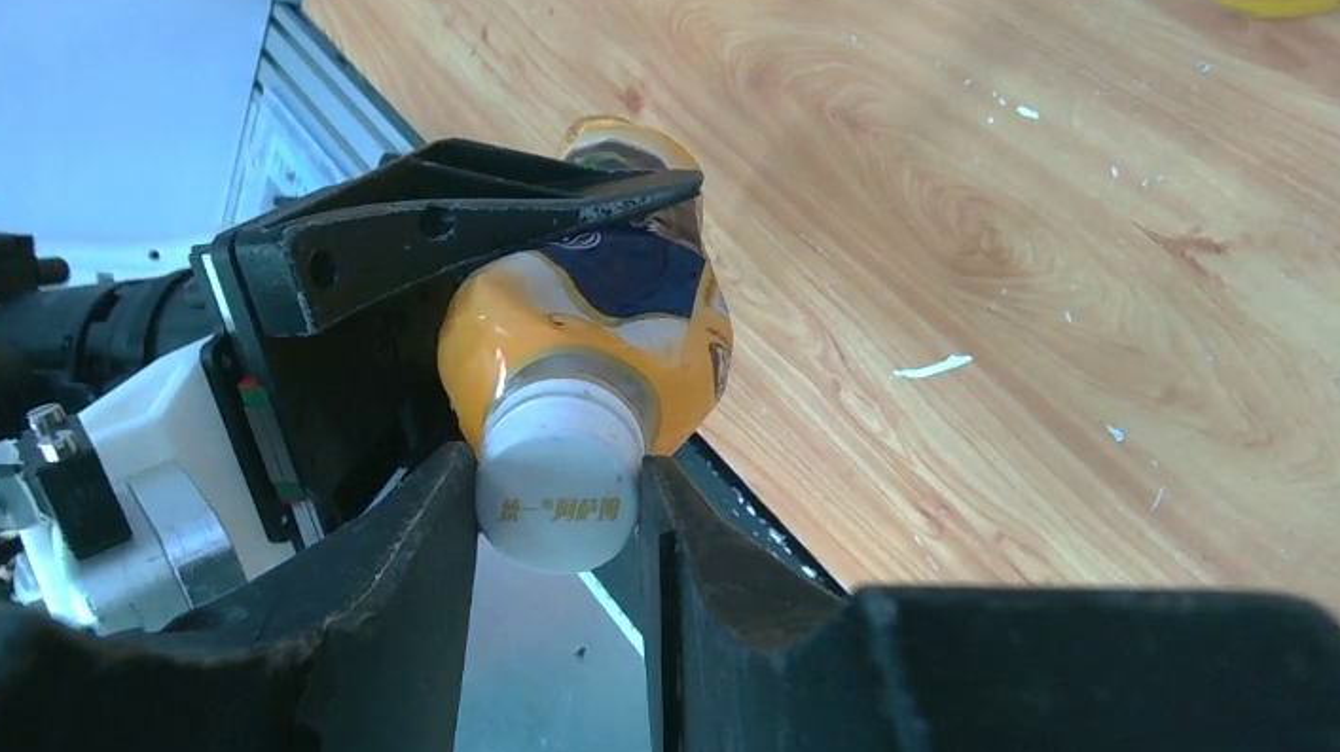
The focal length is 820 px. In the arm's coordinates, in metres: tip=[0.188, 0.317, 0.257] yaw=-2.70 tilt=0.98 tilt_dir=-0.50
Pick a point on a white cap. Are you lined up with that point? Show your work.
White cap: at (561, 442)
Spot straight below the gripper: (558, 461)
Gap right in the picture ~ 0.007 m
Gap up in the picture ~ 0.006 m
Picture right, in the arm's axes = (cos(yaw), sin(yaw)) = (cos(-2.70), sin(-2.70)) = (-0.904, -0.427)
Picture up, in the arm's axes = (-sin(yaw), cos(yaw)) = (0.427, -0.904)
Move = gap right * picture right + gap up * picture up = 0.007 * (-0.904, -0.427) + 0.006 * (0.427, -0.904) = (-0.004, -0.008) m
New position = tip + move = (0.188, 0.317) + (-0.004, -0.008) = (0.184, 0.309) m
Length of the move = sqrt((-0.004)**2 + (-0.008)**2) = 0.009 m
Lined up (within 0.02 m)? 0.009 < 0.02, so yes
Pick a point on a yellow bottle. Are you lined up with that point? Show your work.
Yellow bottle: at (584, 347)
Spot straight below the gripper: (558, 461)
Gap right in the picture ~ -0.008 m, after correcting for the viewing angle (in raw pixels, the point is right of the landing spot)
Gap up in the picture ~ 0.019 m
Picture right, in the arm's axes = (cos(yaw), sin(yaw)) = (cos(-2.70), sin(-2.70)) = (-0.904, -0.427)
Picture up, in the arm's axes = (-sin(yaw), cos(yaw)) = (0.427, -0.904)
Move = gap right * picture right + gap up * picture up = -0.008 * (-0.904, -0.427) + 0.019 * (0.427, -0.904) = (0.015, -0.014) m
New position = tip + move = (0.188, 0.317) + (0.015, -0.014) = (0.203, 0.303) m
Length of the move = sqrt(0.015**2 + (-0.014)**2) = 0.021 m
Lined up (within 0.02 m)? 0.021 >= 0.02, so no
